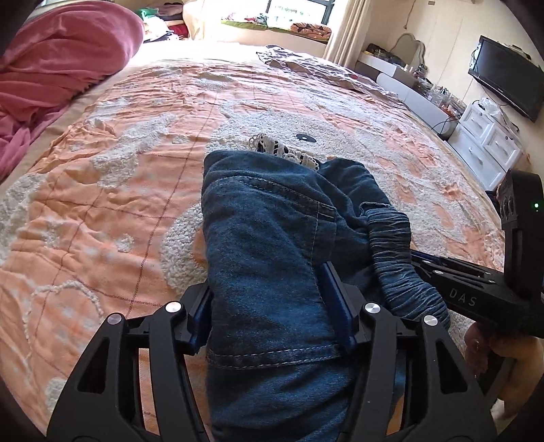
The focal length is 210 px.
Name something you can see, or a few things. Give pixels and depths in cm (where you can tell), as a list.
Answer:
- wall TV (506, 91)
- orange bedspread (102, 204): 14.9 cm
- pink blanket (51, 51)

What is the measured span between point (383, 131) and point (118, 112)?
566 mm

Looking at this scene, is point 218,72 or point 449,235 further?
point 218,72

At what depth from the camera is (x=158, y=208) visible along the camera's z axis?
0.16 m

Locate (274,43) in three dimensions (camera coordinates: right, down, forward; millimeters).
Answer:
(43, -2189, 1969)

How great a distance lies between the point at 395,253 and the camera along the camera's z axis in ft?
0.37

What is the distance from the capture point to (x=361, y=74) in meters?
2.06

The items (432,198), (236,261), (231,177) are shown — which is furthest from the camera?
(432,198)

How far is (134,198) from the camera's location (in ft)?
0.53

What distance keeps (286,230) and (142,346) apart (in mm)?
89

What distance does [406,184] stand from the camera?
282 mm

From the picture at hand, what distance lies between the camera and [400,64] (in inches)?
68.07

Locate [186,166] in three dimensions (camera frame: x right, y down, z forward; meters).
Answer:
(-0.089, -0.053, 0.203)

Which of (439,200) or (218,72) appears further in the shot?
(218,72)

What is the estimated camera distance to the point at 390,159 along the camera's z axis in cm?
32.3

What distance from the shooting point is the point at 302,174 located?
0.14 m

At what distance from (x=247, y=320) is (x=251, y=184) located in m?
0.07

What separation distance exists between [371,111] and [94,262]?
693 millimetres
